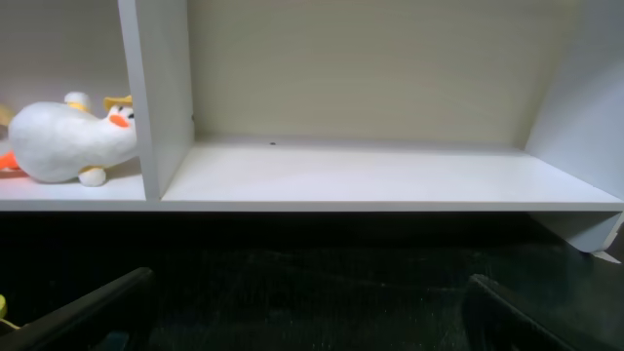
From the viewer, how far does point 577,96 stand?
0.44 m

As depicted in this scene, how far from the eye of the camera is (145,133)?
0.27 m

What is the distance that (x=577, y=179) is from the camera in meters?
0.42

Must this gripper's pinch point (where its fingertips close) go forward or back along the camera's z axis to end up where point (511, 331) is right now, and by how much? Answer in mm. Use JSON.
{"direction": "back", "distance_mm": 25}

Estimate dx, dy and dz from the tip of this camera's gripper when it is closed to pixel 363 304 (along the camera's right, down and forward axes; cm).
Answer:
(5.3, 9.7, 22.2)

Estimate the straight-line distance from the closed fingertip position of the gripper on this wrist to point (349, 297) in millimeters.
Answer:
249

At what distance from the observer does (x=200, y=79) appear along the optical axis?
0.43 m

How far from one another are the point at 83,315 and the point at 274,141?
40.4 centimetres

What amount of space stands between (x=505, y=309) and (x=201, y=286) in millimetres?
307

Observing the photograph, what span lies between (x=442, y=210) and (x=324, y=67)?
0.25 meters

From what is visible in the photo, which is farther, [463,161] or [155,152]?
[463,161]

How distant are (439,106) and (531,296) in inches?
11.03

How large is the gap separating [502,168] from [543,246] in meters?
0.12

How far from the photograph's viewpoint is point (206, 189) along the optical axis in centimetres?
32.4

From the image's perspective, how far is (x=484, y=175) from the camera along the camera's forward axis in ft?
1.34

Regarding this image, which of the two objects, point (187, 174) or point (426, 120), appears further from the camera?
point (426, 120)

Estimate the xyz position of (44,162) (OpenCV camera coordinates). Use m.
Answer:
(-0.248, -0.015, 0.296)

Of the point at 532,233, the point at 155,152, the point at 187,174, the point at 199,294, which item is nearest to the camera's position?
the point at 155,152

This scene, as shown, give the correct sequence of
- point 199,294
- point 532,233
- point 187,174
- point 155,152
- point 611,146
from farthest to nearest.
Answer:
point 532,233
point 611,146
point 187,174
point 199,294
point 155,152

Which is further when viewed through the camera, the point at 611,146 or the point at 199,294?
the point at 611,146

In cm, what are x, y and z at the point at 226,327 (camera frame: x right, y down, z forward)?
(-7.5, 13.3, 28.5)

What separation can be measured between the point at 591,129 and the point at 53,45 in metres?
0.68

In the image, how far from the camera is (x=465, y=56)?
454mm

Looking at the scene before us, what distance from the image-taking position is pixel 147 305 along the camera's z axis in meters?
0.09

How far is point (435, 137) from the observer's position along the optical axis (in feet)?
1.67

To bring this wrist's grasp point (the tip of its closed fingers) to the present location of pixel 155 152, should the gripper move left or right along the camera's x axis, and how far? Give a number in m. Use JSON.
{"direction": "left", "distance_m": 0.138}

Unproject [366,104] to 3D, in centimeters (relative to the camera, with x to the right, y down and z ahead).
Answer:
(8.3, -11.0, 47.4)
